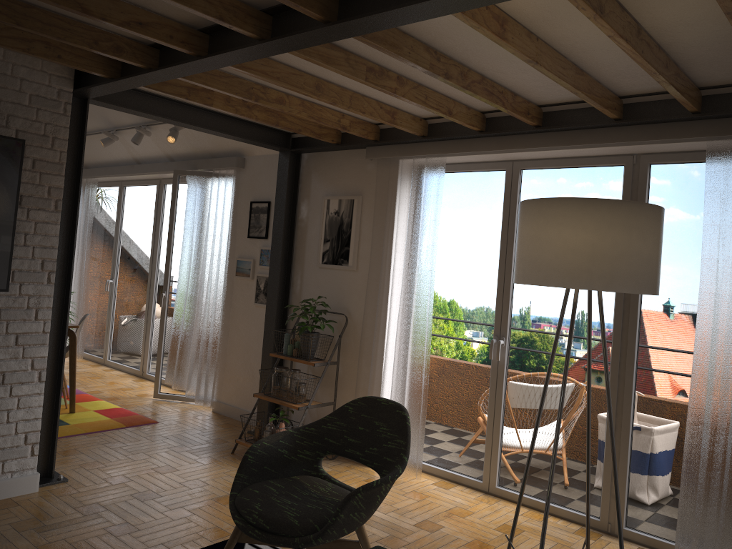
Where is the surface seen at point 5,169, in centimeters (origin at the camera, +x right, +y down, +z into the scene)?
(-194, -42, 340)

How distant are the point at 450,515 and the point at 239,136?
9.94ft

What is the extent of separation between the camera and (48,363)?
3.86 metres

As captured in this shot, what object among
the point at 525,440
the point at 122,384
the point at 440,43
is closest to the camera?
the point at 440,43

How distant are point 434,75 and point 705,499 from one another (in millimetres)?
2458

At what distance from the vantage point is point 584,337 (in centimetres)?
391

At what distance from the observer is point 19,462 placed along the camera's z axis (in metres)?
3.60

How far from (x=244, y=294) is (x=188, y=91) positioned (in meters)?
2.30

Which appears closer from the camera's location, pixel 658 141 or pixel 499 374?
pixel 658 141

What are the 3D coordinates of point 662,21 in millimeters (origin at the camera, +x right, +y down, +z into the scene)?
(1152, -880, 2462)

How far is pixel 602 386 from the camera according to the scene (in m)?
3.82

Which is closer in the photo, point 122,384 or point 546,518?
point 546,518

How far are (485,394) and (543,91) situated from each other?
2049 mm

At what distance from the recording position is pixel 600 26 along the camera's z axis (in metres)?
2.27

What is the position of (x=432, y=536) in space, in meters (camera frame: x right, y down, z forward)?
(0.37, 1.59, 3.49)

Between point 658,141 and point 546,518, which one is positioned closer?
point 546,518

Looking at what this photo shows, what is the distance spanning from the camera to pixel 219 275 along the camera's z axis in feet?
19.3

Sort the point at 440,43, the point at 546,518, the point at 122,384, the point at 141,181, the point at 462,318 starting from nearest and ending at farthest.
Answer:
the point at 546,518 → the point at 440,43 → the point at 462,318 → the point at 122,384 → the point at 141,181

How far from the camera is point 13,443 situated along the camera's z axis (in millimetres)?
3574

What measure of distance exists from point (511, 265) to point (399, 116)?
1242mm

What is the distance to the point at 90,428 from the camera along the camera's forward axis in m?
4.94

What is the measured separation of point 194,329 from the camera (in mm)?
5980

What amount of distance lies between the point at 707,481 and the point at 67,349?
17.0 ft
